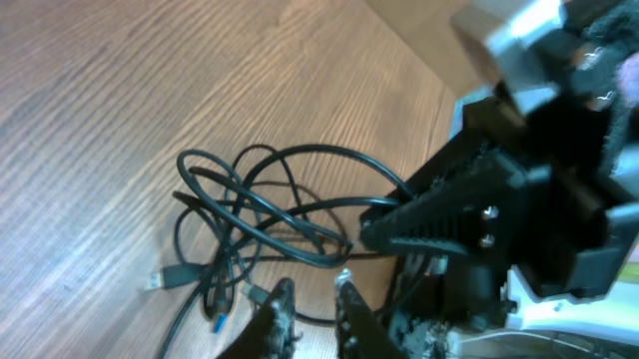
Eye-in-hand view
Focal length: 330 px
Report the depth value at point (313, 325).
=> 40.3cm
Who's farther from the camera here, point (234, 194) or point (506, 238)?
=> point (234, 194)
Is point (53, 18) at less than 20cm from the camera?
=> no
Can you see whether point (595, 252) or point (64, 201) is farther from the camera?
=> point (64, 201)
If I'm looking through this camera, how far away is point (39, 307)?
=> 27.3cm
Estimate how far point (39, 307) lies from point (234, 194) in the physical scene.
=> 20.5cm
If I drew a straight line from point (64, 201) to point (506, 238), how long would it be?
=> 36.7cm
